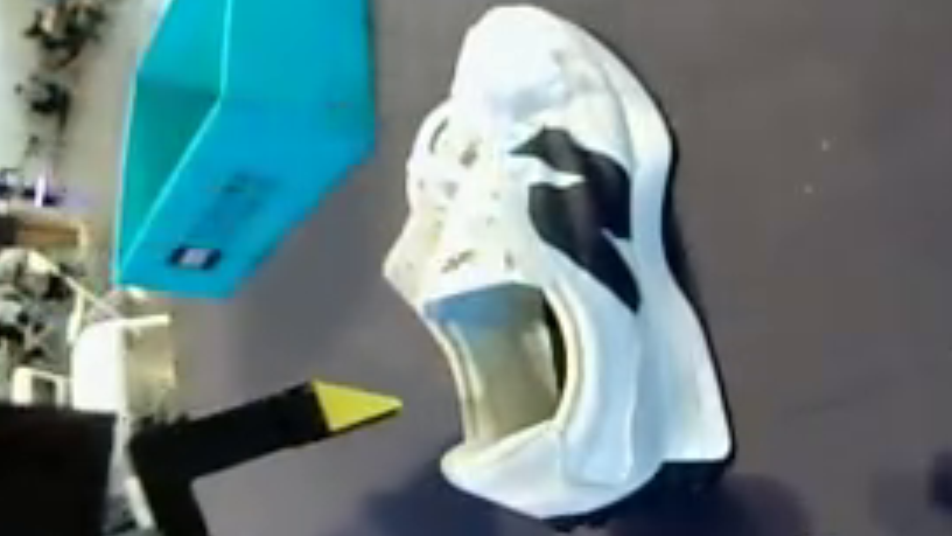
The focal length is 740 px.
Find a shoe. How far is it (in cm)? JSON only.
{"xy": [530, 257], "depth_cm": 29.6}
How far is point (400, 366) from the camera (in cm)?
52.8
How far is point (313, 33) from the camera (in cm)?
57.8
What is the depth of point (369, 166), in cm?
59.4
